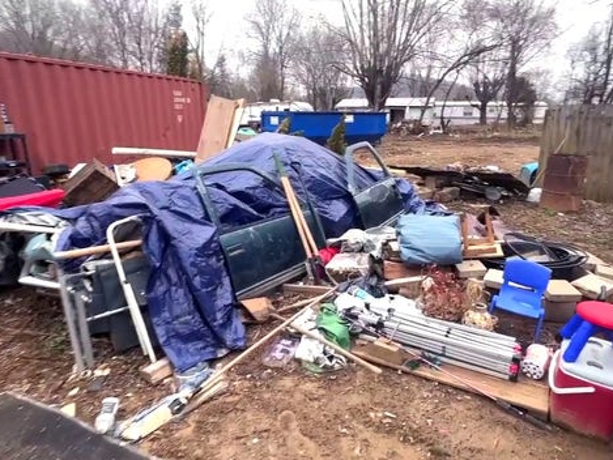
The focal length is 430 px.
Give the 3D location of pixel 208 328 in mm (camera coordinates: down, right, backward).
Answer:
(764, -755, -3325)

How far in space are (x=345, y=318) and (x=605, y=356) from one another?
1.72 metres

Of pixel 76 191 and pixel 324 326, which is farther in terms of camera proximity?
pixel 76 191

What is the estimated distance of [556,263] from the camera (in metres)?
4.20

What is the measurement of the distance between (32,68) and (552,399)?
736 cm

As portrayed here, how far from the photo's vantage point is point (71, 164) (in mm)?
6877

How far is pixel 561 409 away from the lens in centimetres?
246

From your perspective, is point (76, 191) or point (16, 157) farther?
point (16, 157)

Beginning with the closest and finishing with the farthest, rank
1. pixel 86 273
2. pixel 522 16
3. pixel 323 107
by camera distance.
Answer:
pixel 86 273 < pixel 522 16 < pixel 323 107

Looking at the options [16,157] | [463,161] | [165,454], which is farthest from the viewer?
[463,161]

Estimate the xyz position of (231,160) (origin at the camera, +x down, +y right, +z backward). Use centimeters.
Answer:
(-76, -80, -468)

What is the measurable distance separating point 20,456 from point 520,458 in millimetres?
2746

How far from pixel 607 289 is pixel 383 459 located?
277cm

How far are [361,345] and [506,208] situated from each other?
5609 mm

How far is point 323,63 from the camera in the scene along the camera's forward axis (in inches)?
1226

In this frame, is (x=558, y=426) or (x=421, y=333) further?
(x=421, y=333)

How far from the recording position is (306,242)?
168 inches

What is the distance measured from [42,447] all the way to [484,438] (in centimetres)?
252

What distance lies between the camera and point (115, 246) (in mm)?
3095

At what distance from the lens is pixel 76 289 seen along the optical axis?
2986mm

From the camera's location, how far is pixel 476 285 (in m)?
3.69

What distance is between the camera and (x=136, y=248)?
3.28 meters

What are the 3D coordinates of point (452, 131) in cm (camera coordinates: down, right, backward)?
(-623, 926, -2672)
